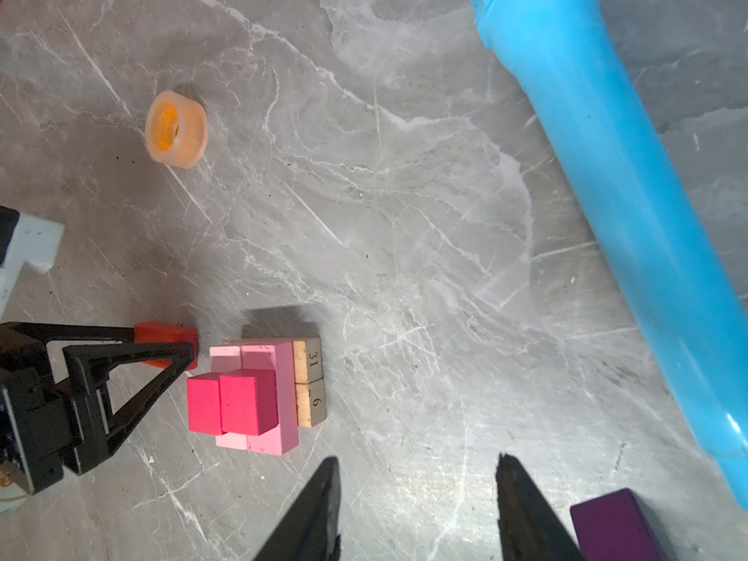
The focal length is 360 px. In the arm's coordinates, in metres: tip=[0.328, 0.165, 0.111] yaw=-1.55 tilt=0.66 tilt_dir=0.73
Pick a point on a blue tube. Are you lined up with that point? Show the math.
Blue tube: at (535, 0)
Going straight down, the gripper lands at: (502, 380)
Offset right in the image ≈ 0.024 m
Offset up in the image ≈ 0.147 m
Image right, in the arm's axes = (cos(yaw), sin(yaw)) = (cos(-1.55), sin(-1.55)) = (0.021, -1.000)
Image up, in the arm's axes = (-sin(yaw), cos(yaw)) = (1.000, 0.021)
Move = offset right × image right + offset up × image up = 0.024 × (0.021, -1.000) + 0.147 × (1.000, 0.021) = (0.148, -0.021) m
Goal = tip + move = (0.328, 0.165) + (0.148, -0.021) = (0.476, 0.144) m
Length of the move = √(0.148² + (-0.021)²) = 0.149 m
Lined up (within 0.02 m)? 0.149 ≥ 0.02, so no
